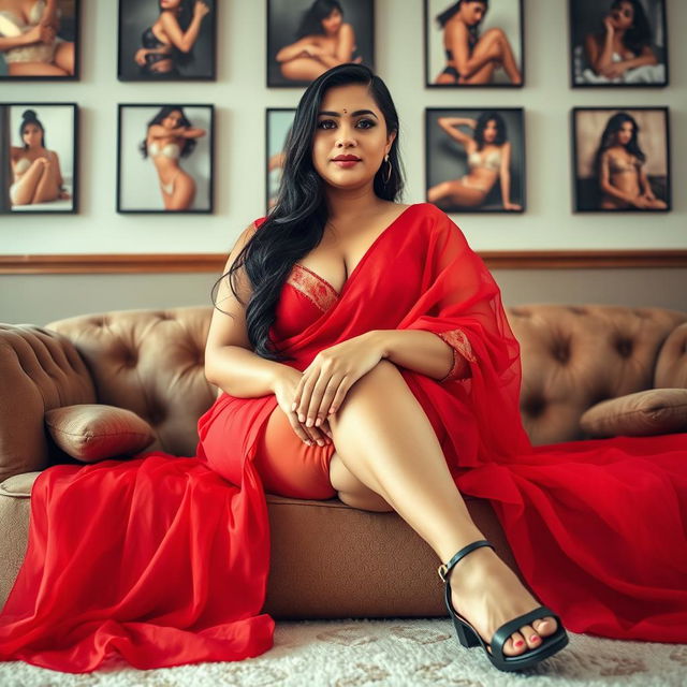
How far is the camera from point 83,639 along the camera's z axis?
1.25m

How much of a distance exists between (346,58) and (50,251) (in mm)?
1301

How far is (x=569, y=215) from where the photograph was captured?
2.65m

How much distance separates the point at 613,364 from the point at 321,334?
1109mm

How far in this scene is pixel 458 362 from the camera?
1451 mm

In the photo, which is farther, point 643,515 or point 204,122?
point 204,122

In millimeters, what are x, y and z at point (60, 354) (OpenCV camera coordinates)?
(-780, 31, 1960)

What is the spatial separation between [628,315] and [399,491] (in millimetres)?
1453

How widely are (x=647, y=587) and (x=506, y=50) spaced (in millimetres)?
2060

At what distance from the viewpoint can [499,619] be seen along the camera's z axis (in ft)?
3.50

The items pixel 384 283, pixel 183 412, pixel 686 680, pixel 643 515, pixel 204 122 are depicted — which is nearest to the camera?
pixel 686 680

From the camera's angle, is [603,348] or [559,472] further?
[603,348]

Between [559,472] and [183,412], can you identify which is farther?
[183,412]

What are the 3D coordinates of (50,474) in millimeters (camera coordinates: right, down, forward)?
(-591, 266, 1437)

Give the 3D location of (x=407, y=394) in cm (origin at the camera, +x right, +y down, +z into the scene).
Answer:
(12, 9, 130)

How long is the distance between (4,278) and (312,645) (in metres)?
1.94

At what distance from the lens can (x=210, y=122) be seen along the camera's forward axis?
264 cm

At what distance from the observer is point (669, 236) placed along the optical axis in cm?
265

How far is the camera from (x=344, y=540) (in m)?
1.40

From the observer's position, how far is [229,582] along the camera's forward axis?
1.34 meters

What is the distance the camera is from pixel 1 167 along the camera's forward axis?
2607 mm

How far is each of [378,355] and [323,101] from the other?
27.5 inches

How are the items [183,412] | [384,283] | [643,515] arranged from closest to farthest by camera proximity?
[643,515], [384,283], [183,412]
